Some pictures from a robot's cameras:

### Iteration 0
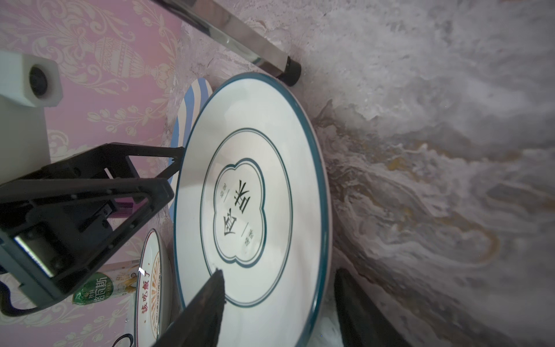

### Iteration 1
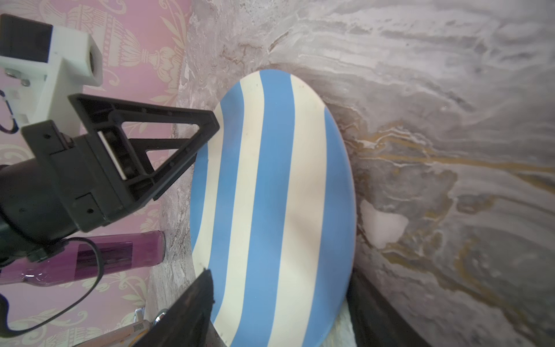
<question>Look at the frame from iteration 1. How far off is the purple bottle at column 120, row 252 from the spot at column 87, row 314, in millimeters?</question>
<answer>242 millimetres</answer>
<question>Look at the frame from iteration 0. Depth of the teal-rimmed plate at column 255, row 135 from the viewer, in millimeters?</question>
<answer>150 millimetres</answer>
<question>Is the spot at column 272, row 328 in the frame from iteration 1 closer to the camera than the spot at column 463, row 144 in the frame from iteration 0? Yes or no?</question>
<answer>No</answer>
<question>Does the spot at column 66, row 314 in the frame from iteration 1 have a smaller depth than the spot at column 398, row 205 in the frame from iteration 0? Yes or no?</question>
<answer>No</answer>
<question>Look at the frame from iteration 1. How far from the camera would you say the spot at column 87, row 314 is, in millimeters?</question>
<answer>397 millimetres</answer>
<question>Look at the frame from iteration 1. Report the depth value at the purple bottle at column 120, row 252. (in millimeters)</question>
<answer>295 millimetres</answer>
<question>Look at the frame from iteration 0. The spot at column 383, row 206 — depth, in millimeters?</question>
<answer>88 millimetres</answer>
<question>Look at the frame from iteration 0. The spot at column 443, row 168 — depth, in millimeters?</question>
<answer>73 millimetres</answer>
